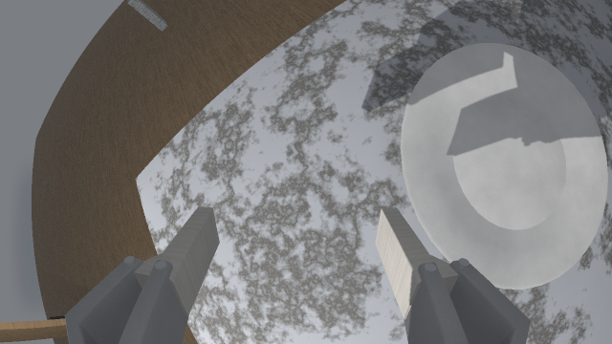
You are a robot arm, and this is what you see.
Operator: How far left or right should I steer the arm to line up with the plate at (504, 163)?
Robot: 16.7 centimetres to the right.
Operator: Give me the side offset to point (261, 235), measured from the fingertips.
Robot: 3.5 centimetres to the left.
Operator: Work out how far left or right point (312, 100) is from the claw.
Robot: 1.2 centimetres to the right.
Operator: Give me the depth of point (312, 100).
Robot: Approx. 23.7 centimetres.
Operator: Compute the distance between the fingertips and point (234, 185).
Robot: Approx. 13.4 centimetres.
